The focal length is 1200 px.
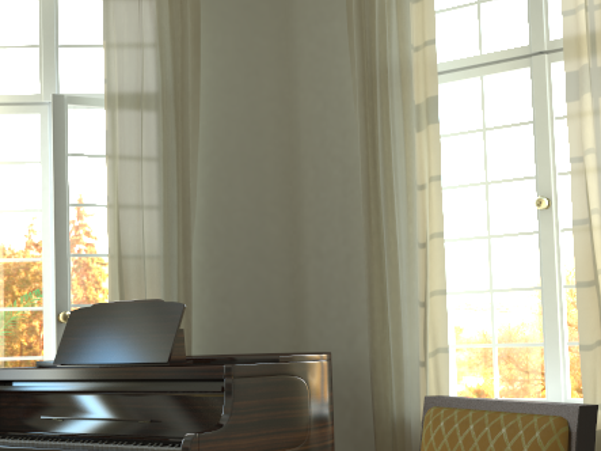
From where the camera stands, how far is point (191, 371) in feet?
15.5

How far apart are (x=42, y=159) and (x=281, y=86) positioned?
58.4 inches

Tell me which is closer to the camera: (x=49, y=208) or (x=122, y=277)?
(x=122, y=277)

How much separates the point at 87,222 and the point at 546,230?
8.41ft

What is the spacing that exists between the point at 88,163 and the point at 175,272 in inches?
33.5

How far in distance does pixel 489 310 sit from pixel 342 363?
2.80ft

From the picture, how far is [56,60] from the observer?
7.16 metres

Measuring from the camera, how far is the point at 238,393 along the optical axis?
4.58 m

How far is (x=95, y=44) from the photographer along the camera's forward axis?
23.7 ft

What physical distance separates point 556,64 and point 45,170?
2.98m

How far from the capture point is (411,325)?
6.12 meters

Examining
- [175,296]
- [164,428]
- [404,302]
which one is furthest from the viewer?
[175,296]

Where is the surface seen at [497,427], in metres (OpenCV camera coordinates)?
(0.44, 0.45, 2.70)

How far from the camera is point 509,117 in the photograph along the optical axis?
648cm

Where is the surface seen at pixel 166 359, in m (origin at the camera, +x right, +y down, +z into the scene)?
(-0.55, 0.55, 4.88)

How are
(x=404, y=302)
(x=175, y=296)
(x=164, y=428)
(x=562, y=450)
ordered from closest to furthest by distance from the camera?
(x=562, y=450), (x=164, y=428), (x=404, y=302), (x=175, y=296)

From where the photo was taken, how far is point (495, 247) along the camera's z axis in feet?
21.3

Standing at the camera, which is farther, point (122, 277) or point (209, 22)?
point (209, 22)

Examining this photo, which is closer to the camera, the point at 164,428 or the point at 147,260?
the point at 164,428

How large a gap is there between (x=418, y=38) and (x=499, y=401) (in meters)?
3.71

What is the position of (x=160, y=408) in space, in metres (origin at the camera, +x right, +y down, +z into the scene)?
(-0.56, 0.74, 4.81)

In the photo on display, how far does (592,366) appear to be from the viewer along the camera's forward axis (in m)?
5.59

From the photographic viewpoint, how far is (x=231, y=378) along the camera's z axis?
458 centimetres
